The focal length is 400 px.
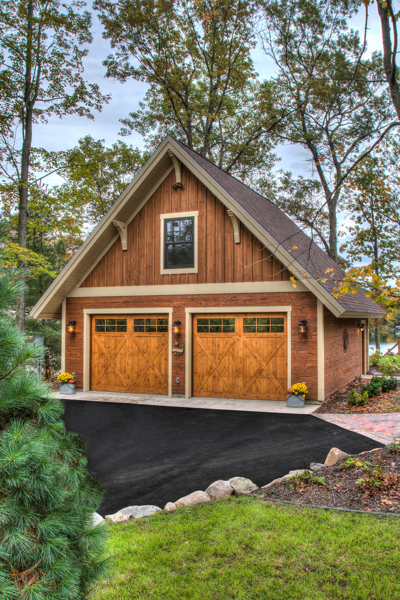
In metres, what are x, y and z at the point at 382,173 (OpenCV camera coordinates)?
(4.76, -3.31, 10.48)

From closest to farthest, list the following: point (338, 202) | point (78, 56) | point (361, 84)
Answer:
point (361, 84), point (78, 56), point (338, 202)

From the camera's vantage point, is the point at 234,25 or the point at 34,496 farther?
the point at 234,25

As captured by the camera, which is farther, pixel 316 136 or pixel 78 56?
pixel 316 136

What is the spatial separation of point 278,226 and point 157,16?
12.4 meters

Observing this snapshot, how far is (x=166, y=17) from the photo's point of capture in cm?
1805

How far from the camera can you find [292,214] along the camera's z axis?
22438 millimetres

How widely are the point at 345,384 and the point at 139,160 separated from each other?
50.7 ft

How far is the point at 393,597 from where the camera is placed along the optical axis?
8.50 feet

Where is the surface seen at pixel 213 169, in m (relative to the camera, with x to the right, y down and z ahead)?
(0.41, -3.95, 12.11)

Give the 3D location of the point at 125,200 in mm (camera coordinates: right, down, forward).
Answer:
(-2041, -2719, 10922)

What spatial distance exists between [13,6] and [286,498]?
17.1 metres

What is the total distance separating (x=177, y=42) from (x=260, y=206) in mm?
10690

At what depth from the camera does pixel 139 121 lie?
21.7 m

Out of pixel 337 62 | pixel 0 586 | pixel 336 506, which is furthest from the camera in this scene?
pixel 337 62

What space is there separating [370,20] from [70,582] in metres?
7.01

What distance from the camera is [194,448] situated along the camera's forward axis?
637 cm

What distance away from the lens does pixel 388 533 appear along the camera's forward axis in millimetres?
3238

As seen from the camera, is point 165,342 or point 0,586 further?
point 165,342

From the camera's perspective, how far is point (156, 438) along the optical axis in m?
7.05

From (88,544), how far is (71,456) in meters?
0.44

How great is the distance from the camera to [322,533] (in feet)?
10.7

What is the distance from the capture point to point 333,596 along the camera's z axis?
261 centimetres
